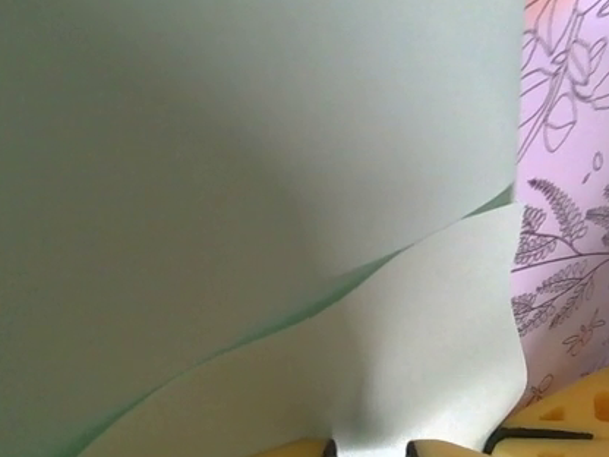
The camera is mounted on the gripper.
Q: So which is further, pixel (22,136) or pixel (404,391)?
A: pixel (404,391)
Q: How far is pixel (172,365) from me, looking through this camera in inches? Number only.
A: 2.7
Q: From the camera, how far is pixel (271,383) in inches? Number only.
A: 3.1
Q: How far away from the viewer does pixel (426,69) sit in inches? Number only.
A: 2.8
